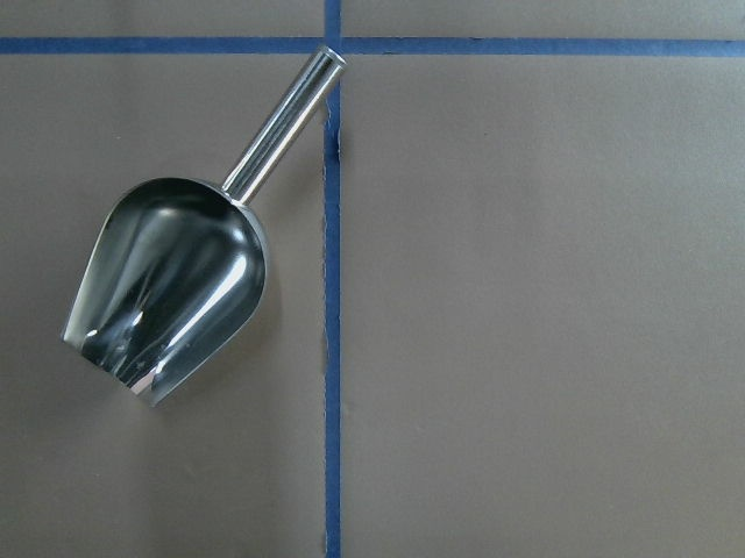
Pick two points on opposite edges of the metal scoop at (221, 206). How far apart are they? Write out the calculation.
Physical size ≈ 23.0 cm
Edge pixels: (104, 370), (333, 51)
Apparent size = √((333 - 104)² + (370 - 51)²) = 393 px
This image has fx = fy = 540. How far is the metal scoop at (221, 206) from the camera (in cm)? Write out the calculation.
Distance from the camera = focal length × physical size / apparent size = 540 × 23.0 / 393 = 31.6 cm
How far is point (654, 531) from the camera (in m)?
0.359
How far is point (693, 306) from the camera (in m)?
0.347
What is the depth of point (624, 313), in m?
0.347
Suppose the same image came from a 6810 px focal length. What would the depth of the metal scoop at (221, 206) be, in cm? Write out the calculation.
Distance from the camera = focal length × physical size / apparent size = 6810 × 23.0 / 393 = 398.5 cm
